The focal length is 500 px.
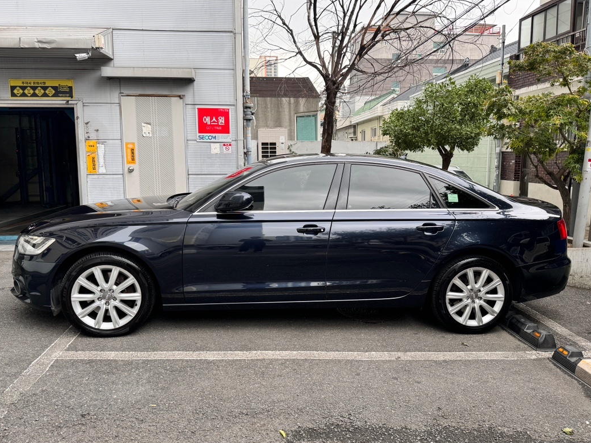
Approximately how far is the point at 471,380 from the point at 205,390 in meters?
1.90

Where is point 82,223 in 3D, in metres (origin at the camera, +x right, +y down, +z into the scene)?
(-1.83, 0.01, 4.30)

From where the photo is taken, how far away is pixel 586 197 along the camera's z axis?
608 centimetres

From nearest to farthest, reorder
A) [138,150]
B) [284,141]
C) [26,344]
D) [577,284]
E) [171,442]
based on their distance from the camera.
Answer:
[171,442] → [26,344] → [577,284] → [138,150] → [284,141]

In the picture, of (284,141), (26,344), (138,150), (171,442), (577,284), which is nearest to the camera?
(171,442)

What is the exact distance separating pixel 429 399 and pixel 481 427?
15.7 inches

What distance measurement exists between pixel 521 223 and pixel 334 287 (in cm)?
181

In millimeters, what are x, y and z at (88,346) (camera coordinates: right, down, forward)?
(-1704, 1029, 4133)

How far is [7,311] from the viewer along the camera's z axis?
16.3ft

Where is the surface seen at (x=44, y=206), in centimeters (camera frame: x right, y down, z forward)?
(-738, -45, 1474)

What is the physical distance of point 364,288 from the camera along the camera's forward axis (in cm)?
447

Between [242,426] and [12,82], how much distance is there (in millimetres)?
9060

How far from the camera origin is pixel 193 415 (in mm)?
3077

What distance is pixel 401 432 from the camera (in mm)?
2954

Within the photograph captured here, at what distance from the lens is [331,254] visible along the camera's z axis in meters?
4.37

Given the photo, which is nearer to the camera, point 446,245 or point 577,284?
point 446,245

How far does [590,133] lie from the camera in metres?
5.93

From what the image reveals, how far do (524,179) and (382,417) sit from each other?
45.9 feet

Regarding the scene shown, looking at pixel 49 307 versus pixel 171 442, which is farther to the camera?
pixel 49 307

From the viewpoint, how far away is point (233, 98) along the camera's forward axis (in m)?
9.98

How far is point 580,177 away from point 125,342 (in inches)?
221

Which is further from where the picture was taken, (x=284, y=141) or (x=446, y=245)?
(x=284, y=141)

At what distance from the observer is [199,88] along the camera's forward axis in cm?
986
